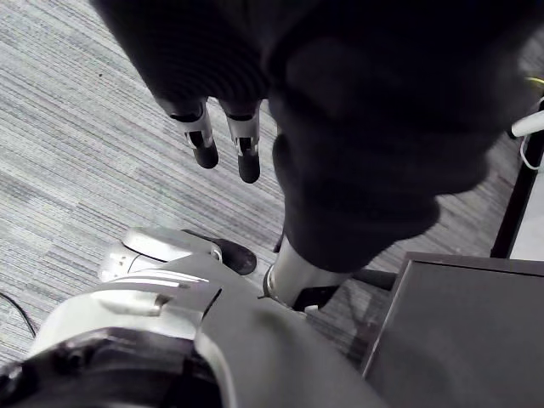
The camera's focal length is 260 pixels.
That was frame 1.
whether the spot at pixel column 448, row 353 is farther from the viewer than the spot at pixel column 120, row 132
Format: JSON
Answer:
{"answer": false}
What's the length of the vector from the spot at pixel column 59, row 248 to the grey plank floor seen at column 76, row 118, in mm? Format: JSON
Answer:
{"answer_mm": 258}
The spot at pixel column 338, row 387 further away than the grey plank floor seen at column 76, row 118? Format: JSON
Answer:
{"answer": false}
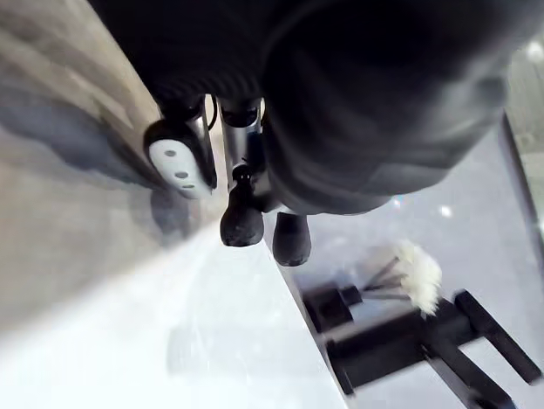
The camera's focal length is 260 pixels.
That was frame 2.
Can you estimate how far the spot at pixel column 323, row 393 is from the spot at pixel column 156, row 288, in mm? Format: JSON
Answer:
{"answer_mm": 164}
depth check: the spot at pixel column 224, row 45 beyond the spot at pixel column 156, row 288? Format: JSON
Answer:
{"answer": false}
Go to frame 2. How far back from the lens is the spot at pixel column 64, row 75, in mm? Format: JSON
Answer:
{"answer_mm": 96}
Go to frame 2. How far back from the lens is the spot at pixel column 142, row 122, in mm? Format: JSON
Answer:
{"answer_mm": 131}
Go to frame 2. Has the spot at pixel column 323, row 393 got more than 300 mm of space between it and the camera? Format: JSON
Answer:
{"answer": false}
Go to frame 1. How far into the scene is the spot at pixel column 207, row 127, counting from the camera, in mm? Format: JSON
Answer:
{"answer_mm": 157}
